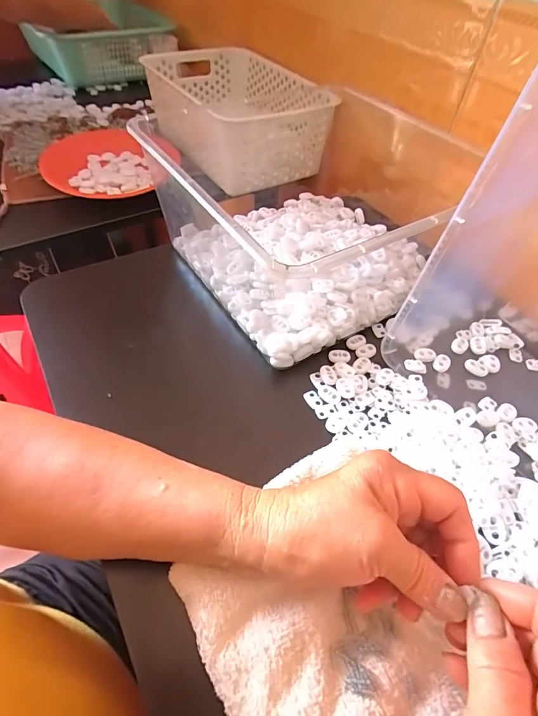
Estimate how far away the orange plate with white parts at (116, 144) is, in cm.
58.0
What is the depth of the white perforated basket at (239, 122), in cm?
64.3
